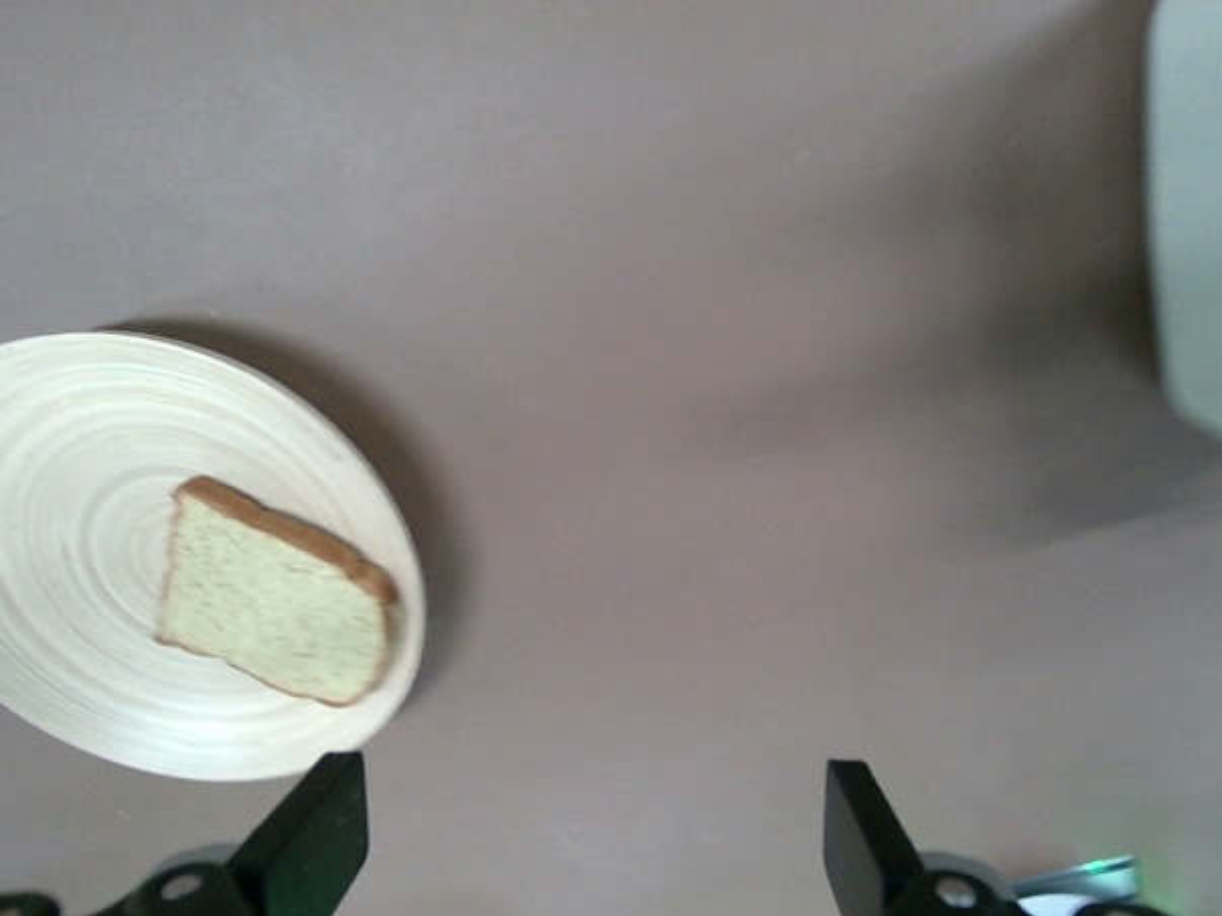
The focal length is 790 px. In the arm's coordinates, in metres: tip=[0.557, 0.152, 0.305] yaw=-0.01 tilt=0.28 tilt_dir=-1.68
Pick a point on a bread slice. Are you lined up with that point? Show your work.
Bread slice: pixel (272, 596)
Going straight down, the gripper lands at: (642, 389)
Gap right in the picture ≈ -0.218 m
Gap up in the picture ≈ -0.114 m
Picture right, in the arm's axes = (cos(yaw), sin(yaw)) = (cos(-0.01), sin(-0.01)) = (1.000, -0.010)
Picture up, in the arm's axes = (-sin(yaw), cos(yaw)) = (0.010, 1.000)
Move = gap right × picture right + gap up × picture up = -0.218 × (1.000, -0.010) + (-0.114) × (0.010, 1.000) = (-0.219, -0.112) m
New position = tip + move = (0.557, 0.152) + (-0.219, -0.112) = (0.338, 0.040) m
Distance to move = √((-0.219)² + (-0.112)²) = 0.246 m
Lined up (within 0.02 m)? 0.246 ≥ 0.02, so no
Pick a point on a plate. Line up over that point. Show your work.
Plate: pixel (114, 416)
Going straight down, the gripper lands at: (642, 389)
Gap right in the picture ≈ -0.295 m
Gap up in the picture ≈ -0.008 m
Picture right, in the arm's axes = (cos(yaw), sin(yaw)) = (cos(-0.01), sin(-0.01)) = (1.000, -0.010)
Picture up, in the arm's axes = (-sin(yaw), cos(yaw)) = (0.010, 1.000)
Move = gap right × picture right + gap up × picture up = -0.295 × (1.000, -0.010) + (-0.008) × (0.010, 1.000) = (-0.295, -0.005) m
New position = tip + move = (0.557, 0.152) + (-0.295, -0.005) = (0.262, 0.147) m
Distance to move = √((-0.295)² + (-0.005)²) = 0.295 m
Lined up before moving (within 0.02 m)? 0.295 ≥ 0.02, so no
